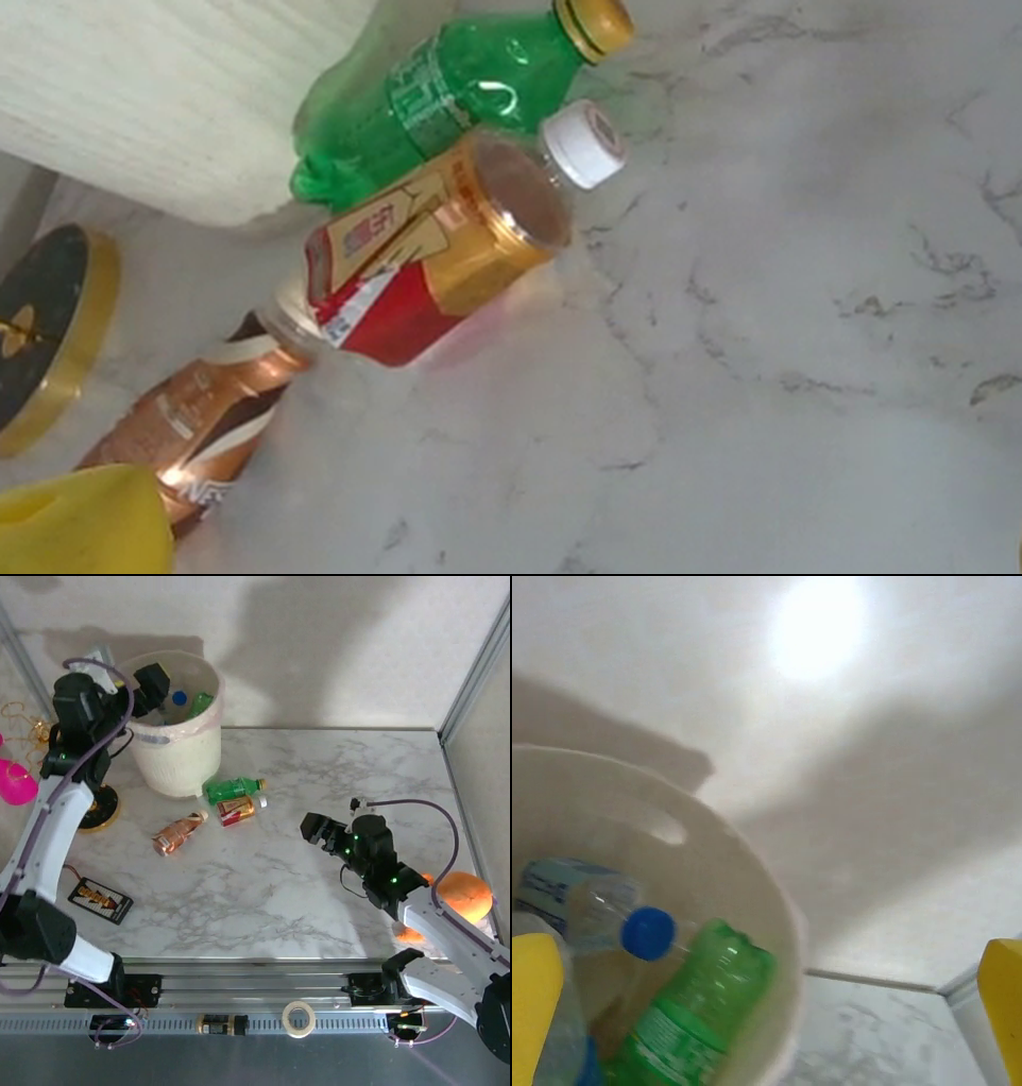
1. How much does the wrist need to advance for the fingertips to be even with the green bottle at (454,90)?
roughly 10.7 inches
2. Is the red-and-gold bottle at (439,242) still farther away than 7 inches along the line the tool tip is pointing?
yes
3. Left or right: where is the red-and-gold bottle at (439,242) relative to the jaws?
left
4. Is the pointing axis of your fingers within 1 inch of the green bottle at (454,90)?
no
